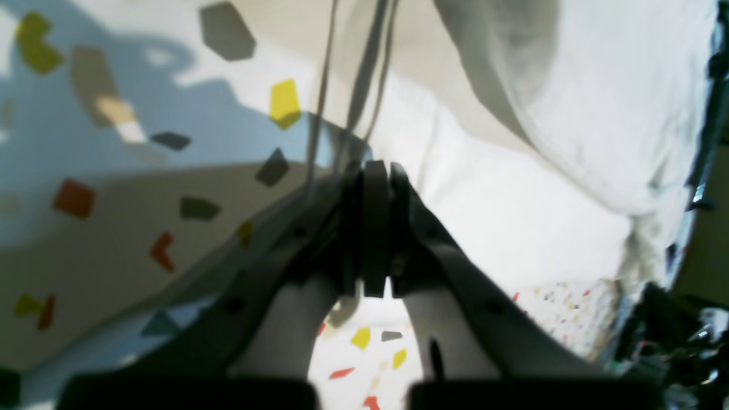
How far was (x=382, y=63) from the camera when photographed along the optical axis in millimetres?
117

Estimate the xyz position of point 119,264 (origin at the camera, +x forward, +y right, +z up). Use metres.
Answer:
(0.086, -0.065, -0.016)

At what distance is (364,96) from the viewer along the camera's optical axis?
0.382 feet

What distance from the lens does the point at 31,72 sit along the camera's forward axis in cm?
6.8

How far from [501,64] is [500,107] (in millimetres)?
21

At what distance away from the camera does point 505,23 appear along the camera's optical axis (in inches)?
5.84

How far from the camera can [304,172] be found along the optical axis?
0.11m

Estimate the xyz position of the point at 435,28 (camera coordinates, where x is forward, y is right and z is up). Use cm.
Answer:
(12.7, 2.9, 7.1)

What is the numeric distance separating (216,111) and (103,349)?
0.240ft

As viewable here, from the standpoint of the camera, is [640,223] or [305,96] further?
[640,223]

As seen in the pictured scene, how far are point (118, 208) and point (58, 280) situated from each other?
0.072 ft

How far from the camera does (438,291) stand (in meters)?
0.07

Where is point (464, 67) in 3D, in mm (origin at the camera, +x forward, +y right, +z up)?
(143, 45, 62)

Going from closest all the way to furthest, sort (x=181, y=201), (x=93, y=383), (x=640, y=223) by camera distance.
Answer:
(x=93, y=383) → (x=181, y=201) → (x=640, y=223)

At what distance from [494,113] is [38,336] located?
0.19 m

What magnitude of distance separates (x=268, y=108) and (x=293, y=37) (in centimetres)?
2.2

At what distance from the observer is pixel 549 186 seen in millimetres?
220

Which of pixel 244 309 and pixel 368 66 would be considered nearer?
pixel 244 309

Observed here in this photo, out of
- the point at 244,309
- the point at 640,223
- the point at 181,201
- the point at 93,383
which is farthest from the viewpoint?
the point at 640,223

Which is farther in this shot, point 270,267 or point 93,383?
point 270,267

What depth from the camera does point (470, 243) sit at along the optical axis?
0.17 m

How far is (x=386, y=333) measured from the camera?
0.16m

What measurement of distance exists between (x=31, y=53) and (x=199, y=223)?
0.05 m
